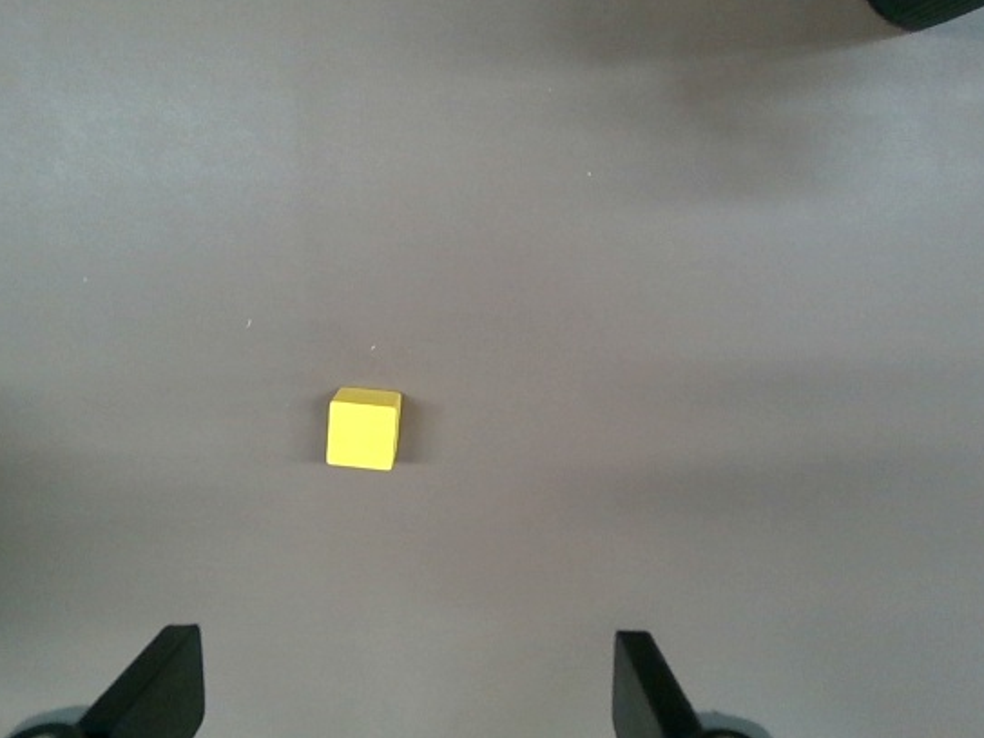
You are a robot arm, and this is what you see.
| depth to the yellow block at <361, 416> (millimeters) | 521 |
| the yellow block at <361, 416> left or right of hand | left |
